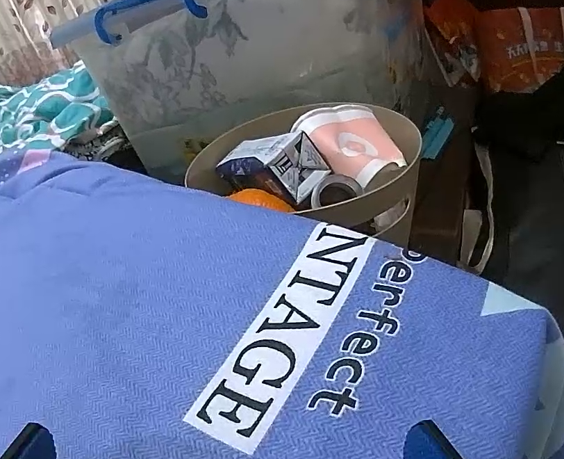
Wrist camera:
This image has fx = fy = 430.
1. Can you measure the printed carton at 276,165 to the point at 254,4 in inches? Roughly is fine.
8 inches
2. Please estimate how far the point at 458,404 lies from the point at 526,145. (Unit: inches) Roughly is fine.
25 inches
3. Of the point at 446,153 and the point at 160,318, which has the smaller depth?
the point at 160,318
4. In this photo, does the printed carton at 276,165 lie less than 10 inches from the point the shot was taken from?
no
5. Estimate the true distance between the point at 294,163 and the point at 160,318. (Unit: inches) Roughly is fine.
7 inches
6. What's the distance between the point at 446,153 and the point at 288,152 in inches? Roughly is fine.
20 inches
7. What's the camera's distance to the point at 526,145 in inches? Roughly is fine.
25 inches
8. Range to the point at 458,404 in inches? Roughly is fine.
6 inches
